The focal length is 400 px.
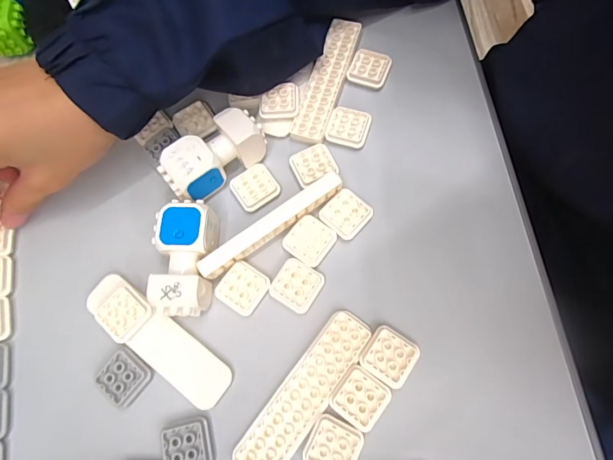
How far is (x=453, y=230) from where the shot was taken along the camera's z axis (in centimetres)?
25.9

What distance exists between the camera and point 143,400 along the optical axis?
9.39 inches

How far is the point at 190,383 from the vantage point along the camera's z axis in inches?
9.34

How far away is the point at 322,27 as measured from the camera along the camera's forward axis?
296 mm

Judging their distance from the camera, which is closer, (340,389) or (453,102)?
(340,389)

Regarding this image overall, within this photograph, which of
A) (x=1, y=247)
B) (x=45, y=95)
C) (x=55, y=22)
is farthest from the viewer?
(x=55, y=22)

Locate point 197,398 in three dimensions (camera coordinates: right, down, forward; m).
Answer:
(-0.064, 0.099, 0.234)

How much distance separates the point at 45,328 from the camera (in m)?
0.26

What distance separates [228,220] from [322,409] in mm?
134

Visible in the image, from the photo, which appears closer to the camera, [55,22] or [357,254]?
[357,254]

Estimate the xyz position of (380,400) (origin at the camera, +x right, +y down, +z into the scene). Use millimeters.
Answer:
(41, 95, 222)

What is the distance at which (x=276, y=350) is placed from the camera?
0.24 m

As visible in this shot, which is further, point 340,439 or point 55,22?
point 55,22

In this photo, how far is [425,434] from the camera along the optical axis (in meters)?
0.22

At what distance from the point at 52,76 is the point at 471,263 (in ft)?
0.87

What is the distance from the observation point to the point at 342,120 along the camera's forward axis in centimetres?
27.8

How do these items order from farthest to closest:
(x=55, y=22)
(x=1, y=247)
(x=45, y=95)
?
1. (x=55, y=22)
2. (x=1, y=247)
3. (x=45, y=95)

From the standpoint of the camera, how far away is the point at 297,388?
23.1 cm

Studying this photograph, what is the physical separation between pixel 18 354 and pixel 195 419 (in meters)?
0.12

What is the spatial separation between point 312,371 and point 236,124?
0.529ft

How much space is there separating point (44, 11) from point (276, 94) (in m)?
0.20

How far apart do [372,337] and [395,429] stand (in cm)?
5.2

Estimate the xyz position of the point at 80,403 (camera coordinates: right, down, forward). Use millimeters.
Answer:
(-137, 106, 242)
